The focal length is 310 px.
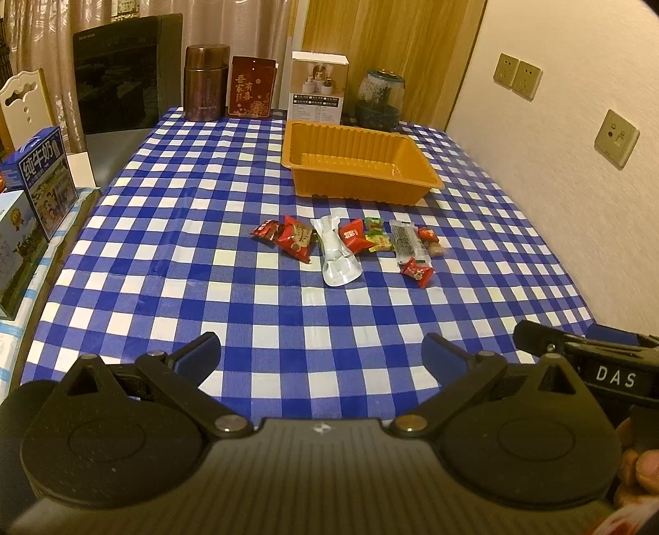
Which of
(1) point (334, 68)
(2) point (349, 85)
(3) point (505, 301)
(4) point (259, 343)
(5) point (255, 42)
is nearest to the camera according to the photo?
(4) point (259, 343)

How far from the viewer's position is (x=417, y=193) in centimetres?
50.3

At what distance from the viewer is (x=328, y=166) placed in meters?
0.596

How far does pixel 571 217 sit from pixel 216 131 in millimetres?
800

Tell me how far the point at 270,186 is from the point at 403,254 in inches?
9.96

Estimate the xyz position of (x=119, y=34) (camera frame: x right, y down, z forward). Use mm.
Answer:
(-593, -663, 563)

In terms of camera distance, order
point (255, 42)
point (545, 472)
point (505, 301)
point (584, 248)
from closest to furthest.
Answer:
1. point (545, 472)
2. point (505, 301)
3. point (584, 248)
4. point (255, 42)

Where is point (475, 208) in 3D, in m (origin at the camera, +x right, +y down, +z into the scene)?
(0.323, -0.109, 0.583)

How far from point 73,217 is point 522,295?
1174 mm

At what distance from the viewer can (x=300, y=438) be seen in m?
0.056

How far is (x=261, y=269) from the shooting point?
0.375m

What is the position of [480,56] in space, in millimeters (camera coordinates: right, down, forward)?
(473, -607, 676)

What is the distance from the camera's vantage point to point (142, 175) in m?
0.475

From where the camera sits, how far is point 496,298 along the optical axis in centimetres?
40.4

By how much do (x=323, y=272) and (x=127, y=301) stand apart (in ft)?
0.786

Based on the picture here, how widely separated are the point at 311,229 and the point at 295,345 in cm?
16.7

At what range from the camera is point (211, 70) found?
1.927 ft

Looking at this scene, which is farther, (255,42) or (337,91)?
(255,42)

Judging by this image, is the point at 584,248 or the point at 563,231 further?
the point at 563,231

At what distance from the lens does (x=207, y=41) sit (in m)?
1.226

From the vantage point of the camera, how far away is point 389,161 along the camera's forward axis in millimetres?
641

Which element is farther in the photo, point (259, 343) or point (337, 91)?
point (337, 91)

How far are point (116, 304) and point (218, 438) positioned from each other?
1.052 ft
